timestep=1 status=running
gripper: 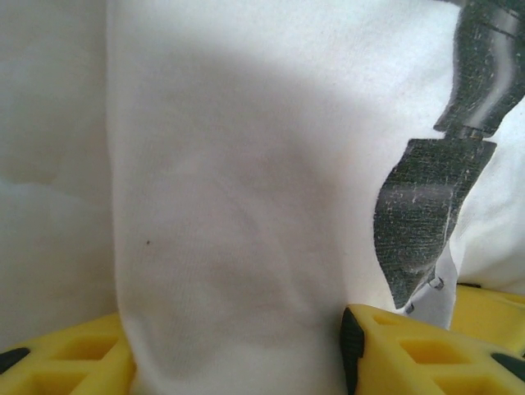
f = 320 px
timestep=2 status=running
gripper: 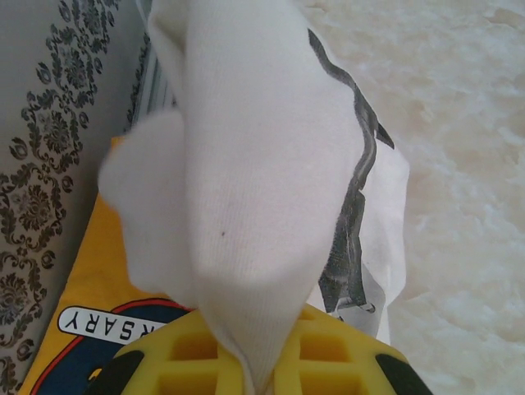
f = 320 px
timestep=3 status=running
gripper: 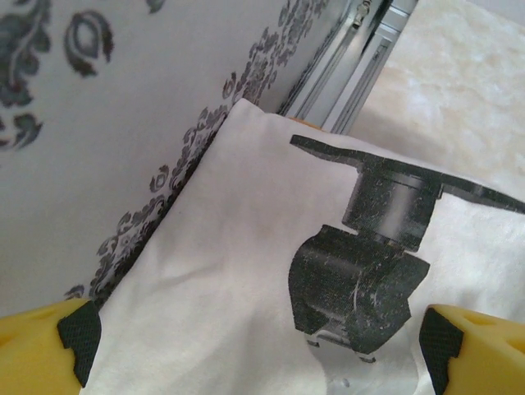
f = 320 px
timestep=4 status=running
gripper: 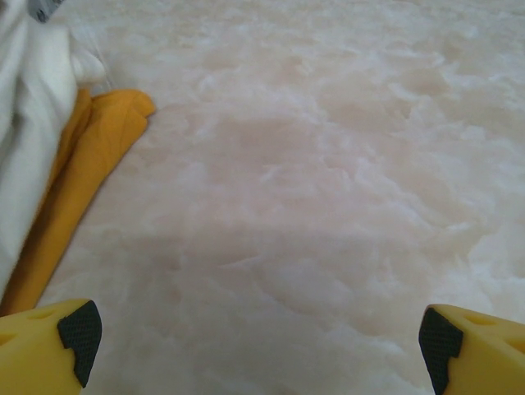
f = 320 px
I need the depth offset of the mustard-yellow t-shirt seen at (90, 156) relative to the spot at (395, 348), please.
Around 41 millimetres, I think.
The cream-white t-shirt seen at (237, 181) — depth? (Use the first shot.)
It's about 84 millimetres away.
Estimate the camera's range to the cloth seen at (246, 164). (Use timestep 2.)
Maybe 64 millimetres.
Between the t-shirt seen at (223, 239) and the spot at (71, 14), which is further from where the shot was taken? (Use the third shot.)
That would be the t-shirt seen at (223, 239).
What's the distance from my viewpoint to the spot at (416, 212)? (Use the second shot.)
Approximately 287 millimetres.
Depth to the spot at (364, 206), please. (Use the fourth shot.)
I'd estimate 197 millimetres.
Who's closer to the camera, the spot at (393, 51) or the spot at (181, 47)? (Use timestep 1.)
The spot at (181, 47), I think.
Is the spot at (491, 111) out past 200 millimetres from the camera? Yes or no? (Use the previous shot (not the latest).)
yes
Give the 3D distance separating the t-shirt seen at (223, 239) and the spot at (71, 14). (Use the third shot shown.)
Just about 116 millimetres.
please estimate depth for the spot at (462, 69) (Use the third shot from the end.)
Somewhere near 343 millimetres.
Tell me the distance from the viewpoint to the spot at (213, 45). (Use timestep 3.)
About 122 millimetres from the camera.
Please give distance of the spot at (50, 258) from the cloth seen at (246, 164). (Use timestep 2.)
Just about 232 millimetres.
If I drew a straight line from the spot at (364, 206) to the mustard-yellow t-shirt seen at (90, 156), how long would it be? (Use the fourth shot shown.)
roughly 169 millimetres
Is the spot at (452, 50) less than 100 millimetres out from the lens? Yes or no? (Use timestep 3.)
no
